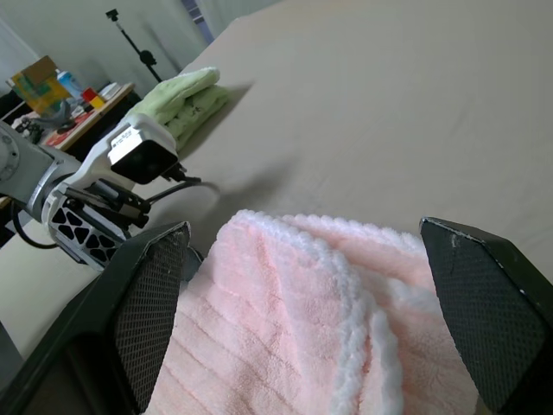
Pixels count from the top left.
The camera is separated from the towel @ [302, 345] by 143 mm.
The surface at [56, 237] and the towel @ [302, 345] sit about 196 mm from each other.
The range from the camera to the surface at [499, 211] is 178 mm.
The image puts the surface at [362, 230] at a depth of 184 mm.
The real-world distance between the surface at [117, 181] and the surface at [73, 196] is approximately 35 mm.
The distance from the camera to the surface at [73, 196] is 235 mm.
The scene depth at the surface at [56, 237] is 239 mm.
